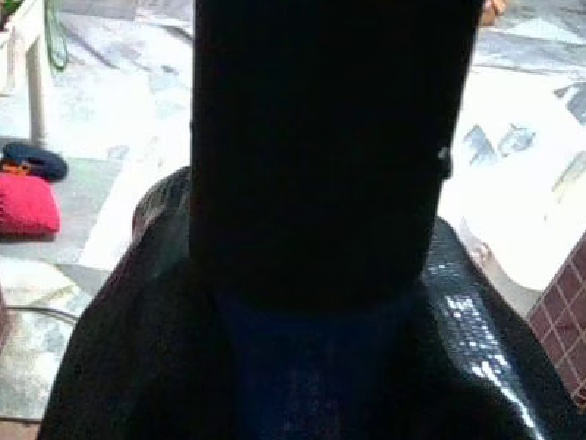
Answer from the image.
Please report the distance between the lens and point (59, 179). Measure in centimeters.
126.5
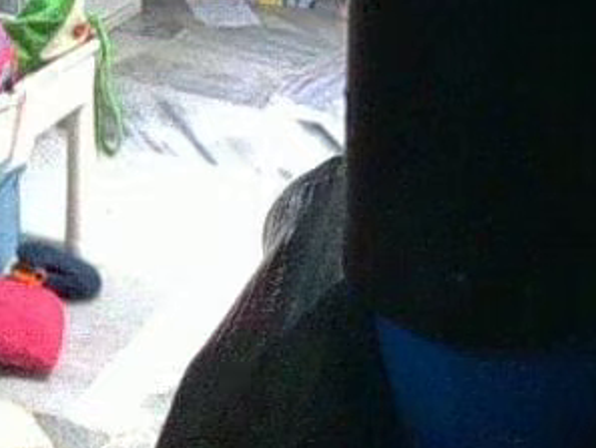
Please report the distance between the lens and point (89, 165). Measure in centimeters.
138.0
